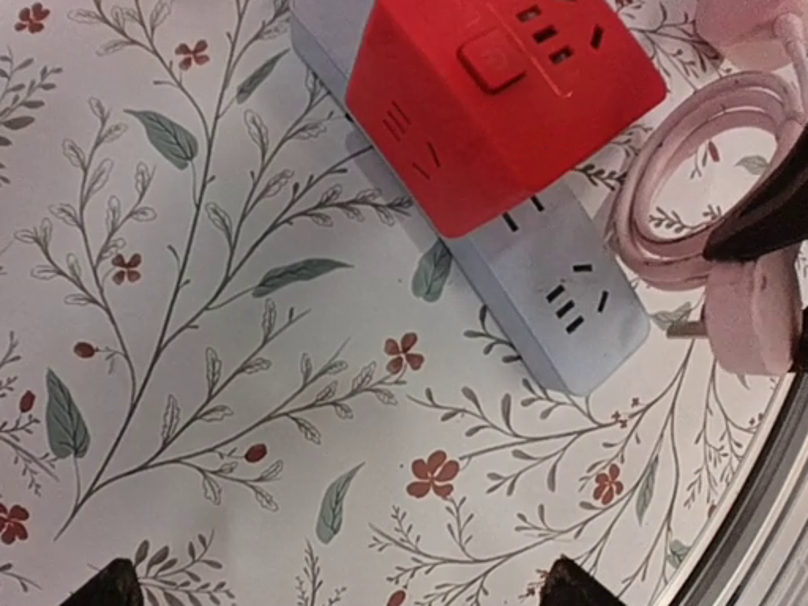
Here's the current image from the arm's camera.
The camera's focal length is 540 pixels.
Were the two exactly the same model, which would appear tinier in this gripper's view, the grey power strip or the red cube plug?
A: the red cube plug
B: the grey power strip
B
Cutting a taut straight cable from the camera to each object, which object, the grey power strip or the red cube plug, gets the shorter cable?
A: the grey power strip
B: the red cube plug
B
